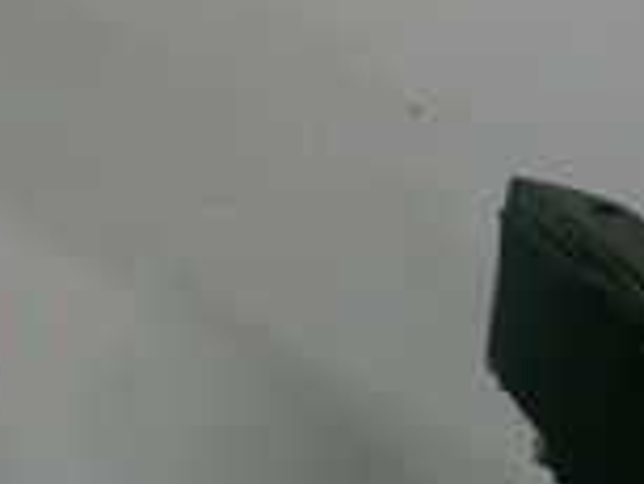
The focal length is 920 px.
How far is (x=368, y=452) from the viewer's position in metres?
0.130

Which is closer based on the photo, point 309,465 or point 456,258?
point 309,465

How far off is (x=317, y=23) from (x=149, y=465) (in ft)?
0.287

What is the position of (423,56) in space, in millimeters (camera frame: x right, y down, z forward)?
(18, -34, 170)

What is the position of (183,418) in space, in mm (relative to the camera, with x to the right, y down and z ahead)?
(-20, 25, 128)

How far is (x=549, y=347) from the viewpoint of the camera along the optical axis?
0.092 m

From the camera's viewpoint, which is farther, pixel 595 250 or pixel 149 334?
pixel 149 334

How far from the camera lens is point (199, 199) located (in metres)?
0.146

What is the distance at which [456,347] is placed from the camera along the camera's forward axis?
0.141 metres

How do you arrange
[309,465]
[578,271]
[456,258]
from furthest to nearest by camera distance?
[456,258] → [309,465] → [578,271]

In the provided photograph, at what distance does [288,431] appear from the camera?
13.0cm

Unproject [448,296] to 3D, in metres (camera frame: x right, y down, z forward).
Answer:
(0.018, 0.008, 0.145)

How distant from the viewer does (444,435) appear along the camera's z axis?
133 millimetres

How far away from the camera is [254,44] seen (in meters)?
0.165

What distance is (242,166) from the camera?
151mm

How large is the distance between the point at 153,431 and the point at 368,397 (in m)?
0.031

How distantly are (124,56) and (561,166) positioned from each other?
77 millimetres

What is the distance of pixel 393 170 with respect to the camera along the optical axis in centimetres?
15.5

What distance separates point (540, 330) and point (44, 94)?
96 mm

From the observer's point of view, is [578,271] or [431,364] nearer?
[578,271]

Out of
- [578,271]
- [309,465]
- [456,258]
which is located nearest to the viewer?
[578,271]

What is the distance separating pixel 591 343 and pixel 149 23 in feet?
0.350
